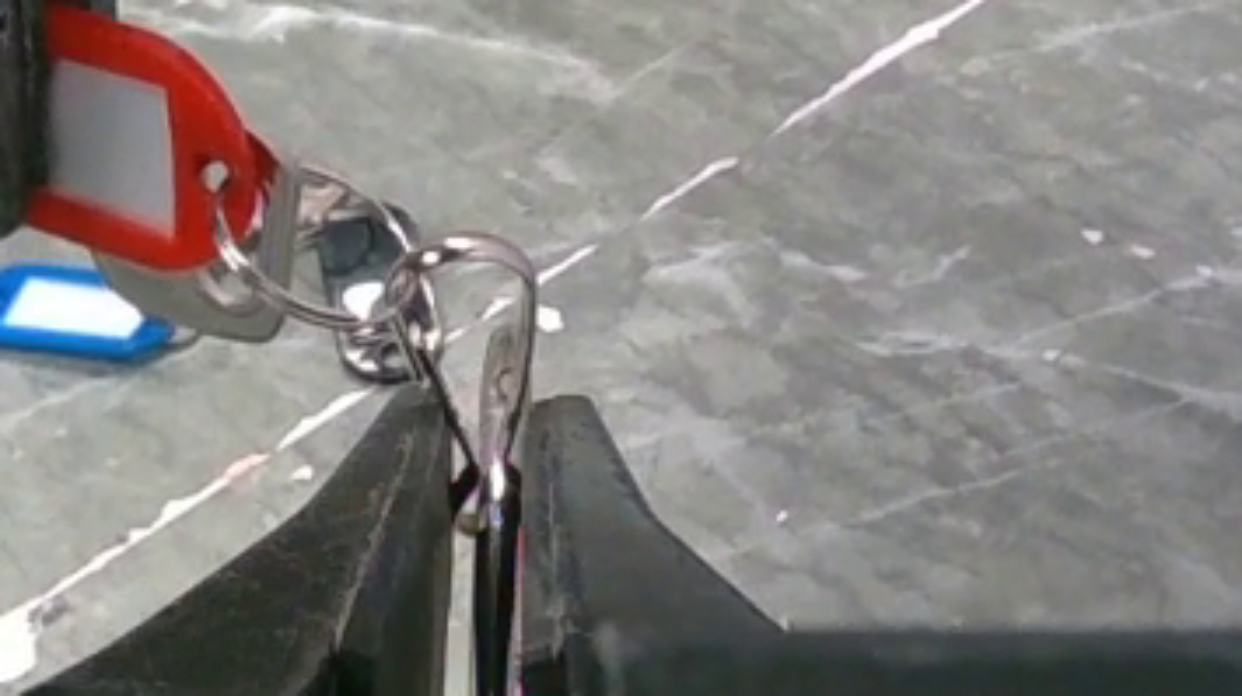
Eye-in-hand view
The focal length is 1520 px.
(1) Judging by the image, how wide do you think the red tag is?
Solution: The width of the red tag is 0.020 meters.
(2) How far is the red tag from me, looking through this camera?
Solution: From the viewpoint of this photo, the red tag is 0.123 meters away.
